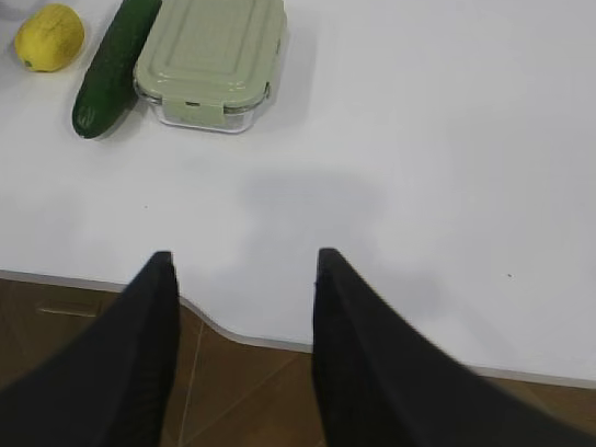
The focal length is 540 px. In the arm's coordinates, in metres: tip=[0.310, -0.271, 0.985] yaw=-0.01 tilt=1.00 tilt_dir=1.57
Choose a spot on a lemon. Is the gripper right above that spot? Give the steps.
Lemon: at (49, 37)
Spot straight below the gripper: (240, 432)
Gap right in the picture ≈ -0.161 m
Gap up in the picture ≈ 0.307 m
Picture right, in the arm's axes = (cos(yaw), sin(yaw)) = (cos(-0.01), sin(-0.01)) = (1.000, -0.010)
Picture up, in the arm's axes = (-sin(yaw), cos(yaw)) = (0.010, 1.000)
Move = gap right × picture right + gap up × picture up = -0.161 × (1.000, -0.010) + 0.307 × (0.010, 1.000) = (-0.158, 0.309) m
Goal = tip + move = (0.310, -0.271) + (-0.158, 0.309) = (0.152, 0.038) m
Length of the move = √((-0.158)² + 0.309²) = 0.347 m
Lined up (within 0.02 m)? 0.347 ≥ 0.02, so no
